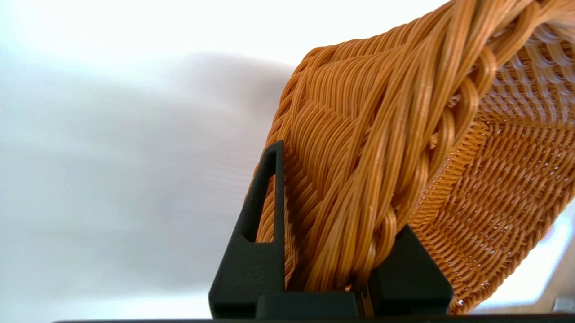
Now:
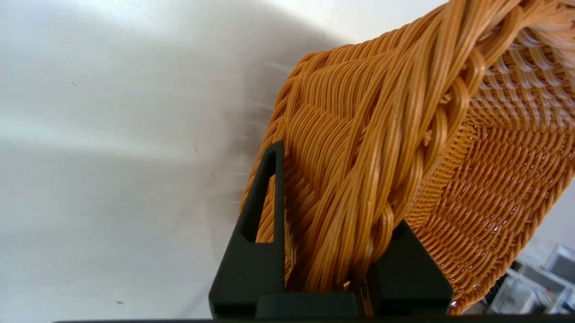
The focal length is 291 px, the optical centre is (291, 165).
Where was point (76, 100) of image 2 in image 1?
[289, 72]
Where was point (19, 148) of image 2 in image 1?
[268, 92]
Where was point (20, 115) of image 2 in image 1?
[271, 77]
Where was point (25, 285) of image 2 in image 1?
[256, 164]
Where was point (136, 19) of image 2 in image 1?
[314, 36]
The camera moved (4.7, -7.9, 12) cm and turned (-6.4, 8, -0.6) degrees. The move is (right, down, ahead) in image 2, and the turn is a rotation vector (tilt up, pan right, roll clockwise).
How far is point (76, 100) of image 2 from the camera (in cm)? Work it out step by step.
In image 1: (289, 72)
Lens distortion: small
With the camera's turn undone = (289, 72) rotated by (6.4, -8, 0.6) degrees = (248, 33)
Disparity in x = 248 − 76 = 172 px
Pixels from centre = 248 − 291 = -43 px
Depth = (focal length × move right − pixels from centre × move ahead) ÷ disparity = (291 × 4.7 − (-43) × 12) ÷ 172 = (1367.7 − (-516)) ÷ 172 = 1883.7 ÷ 172 = 11.0 cm
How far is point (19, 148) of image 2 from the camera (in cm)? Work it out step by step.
In image 1: (268, 92)
Lens distortion: small
With the camera's turn undone = (268, 92) rotated by (6.4, -8, 0.6) degrees = (226, 54)
Disparity in x = 226 − 19 = 207 px
Pixels from centre = 226 − 291 = -65 px
Depth = (focal length × move right − pixels from centre × move ahead) ÷ disparity = (291 × 4.7 − (-65) × 12) ÷ 207 = (1367.7 − (-780)) ÷ 207 = 2147.7 ÷ 207 = 10.4 cm
